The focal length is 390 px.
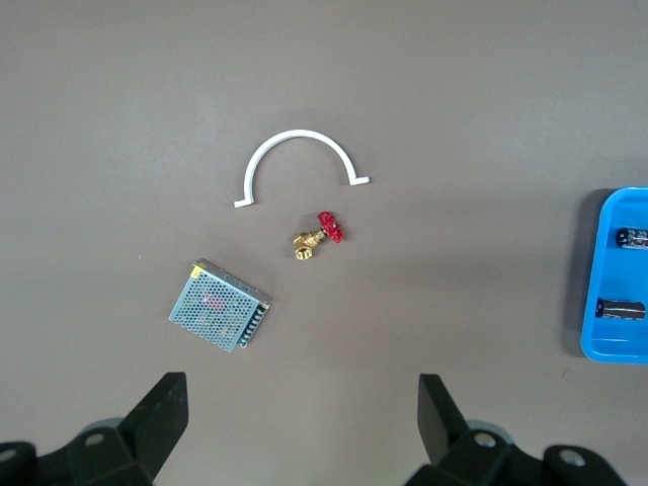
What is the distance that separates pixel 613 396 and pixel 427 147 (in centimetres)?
50.6

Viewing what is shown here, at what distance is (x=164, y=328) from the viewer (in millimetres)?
643

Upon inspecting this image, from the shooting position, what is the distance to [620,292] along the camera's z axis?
597 millimetres

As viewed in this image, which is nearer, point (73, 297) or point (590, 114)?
point (590, 114)

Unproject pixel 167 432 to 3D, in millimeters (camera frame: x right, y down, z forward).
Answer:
(-55, 64, 134)

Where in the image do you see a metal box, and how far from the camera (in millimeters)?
[219,305], 599 millimeters

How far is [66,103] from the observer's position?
580mm

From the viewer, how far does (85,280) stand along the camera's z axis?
63.3 centimetres

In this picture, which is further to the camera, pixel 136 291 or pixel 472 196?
pixel 136 291

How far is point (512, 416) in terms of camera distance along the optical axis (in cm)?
64.7

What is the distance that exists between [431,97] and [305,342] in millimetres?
420

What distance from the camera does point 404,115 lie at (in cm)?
56.4

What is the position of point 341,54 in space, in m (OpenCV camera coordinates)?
(0.020, -0.273, 0.552)

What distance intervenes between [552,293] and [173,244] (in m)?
0.595

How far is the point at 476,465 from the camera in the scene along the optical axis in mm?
94

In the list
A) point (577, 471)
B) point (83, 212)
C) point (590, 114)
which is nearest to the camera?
point (577, 471)

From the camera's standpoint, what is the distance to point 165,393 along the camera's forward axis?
132mm

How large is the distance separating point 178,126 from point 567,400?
75.3 cm
